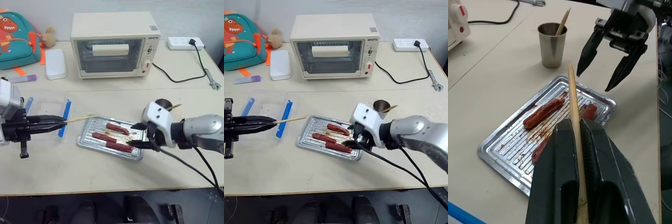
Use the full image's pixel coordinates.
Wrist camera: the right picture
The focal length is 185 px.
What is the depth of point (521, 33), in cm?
53.2
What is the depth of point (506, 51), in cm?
47.0
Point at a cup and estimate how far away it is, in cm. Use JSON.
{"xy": [552, 45], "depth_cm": 39.0}
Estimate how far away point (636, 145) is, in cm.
30.1
